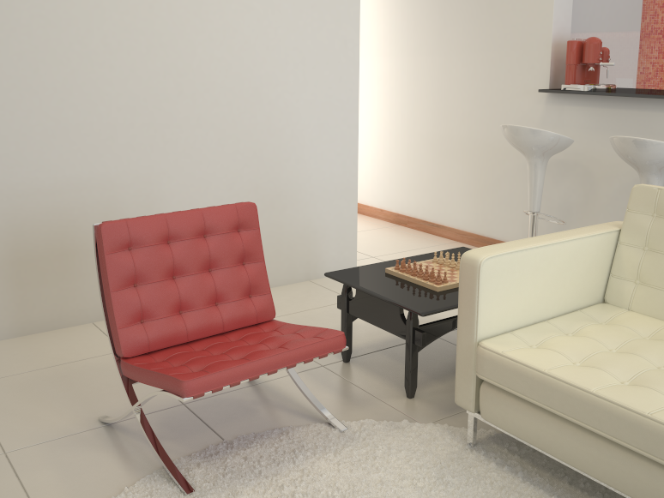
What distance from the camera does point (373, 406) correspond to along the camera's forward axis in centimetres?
318

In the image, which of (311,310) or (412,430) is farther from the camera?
(311,310)

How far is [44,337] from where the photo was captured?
12.8ft

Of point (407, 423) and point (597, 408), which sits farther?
point (407, 423)

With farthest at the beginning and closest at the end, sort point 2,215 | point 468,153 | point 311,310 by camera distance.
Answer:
1. point 468,153
2. point 311,310
3. point 2,215

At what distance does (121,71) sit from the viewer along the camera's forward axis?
391 cm

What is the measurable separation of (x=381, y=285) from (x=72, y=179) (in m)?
1.71

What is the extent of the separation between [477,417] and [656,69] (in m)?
6.12

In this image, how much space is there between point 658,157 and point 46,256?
3193 mm

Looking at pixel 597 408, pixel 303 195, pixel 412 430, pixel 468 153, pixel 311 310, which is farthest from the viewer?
pixel 468 153

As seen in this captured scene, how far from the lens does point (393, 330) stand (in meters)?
3.28

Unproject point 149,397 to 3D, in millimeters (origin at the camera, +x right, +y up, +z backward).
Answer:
(-627, -508, -2646)

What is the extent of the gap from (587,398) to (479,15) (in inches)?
149

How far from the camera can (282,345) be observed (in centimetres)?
281

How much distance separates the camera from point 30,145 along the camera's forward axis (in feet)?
12.2

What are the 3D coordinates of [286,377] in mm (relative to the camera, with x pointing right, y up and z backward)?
(-206, -575, -3452)

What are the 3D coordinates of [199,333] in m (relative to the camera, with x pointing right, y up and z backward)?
(-0.52, -0.33, -2.98)

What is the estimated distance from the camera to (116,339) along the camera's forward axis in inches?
110

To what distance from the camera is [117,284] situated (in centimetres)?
281

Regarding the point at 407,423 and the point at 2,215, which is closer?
the point at 407,423

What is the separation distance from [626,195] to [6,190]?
11.6 ft

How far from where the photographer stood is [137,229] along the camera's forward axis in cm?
285

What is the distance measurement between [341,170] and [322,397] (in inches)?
77.2
